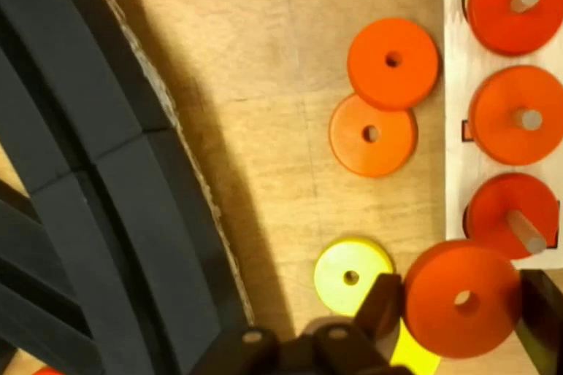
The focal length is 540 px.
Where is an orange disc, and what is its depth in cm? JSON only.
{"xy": [442, 314], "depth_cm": 15.7}
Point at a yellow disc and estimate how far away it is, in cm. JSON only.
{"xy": [348, 260], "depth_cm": 24.3}
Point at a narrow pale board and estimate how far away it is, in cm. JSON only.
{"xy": [458, 171], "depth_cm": 22.7}
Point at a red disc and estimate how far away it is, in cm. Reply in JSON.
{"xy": [494, 212], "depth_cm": 22.0}
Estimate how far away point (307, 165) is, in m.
0.245
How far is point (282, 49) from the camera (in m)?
0.233
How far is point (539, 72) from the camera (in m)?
0.197
